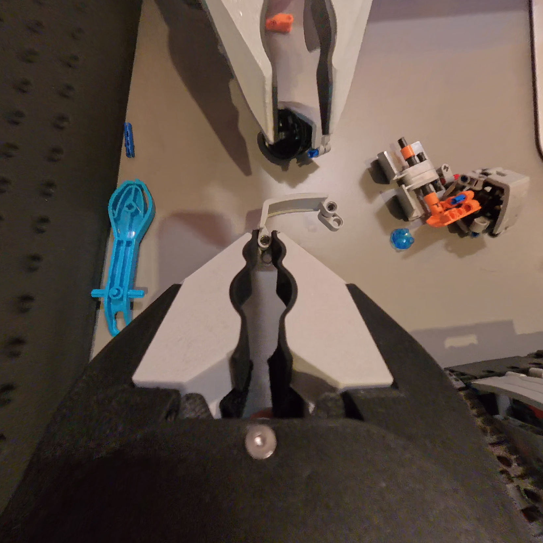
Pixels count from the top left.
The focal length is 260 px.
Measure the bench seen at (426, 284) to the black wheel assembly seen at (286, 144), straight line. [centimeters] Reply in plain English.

The straight-line distance between the bench seen at (426, 284) and the black wheel assembly seen at (286, 144) is 14.2 cm.

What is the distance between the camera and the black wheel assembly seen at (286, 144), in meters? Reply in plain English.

The black wheel assembly seen at (286, 144) appears at a camera distance of 0.173 m.

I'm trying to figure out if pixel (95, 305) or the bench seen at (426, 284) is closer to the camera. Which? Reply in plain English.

Of pixel (95, 305) and the bench seen at (426, 284), the lower depth value goes to pixel (95, 305).

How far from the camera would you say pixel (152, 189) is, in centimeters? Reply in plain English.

Pixel (152, 189) sits 17.5 cm from the camera.

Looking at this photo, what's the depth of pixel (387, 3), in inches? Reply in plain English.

The z-distance from the camera to pixel (387, 3) is 9.1 in.

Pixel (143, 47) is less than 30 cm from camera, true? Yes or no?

Yes

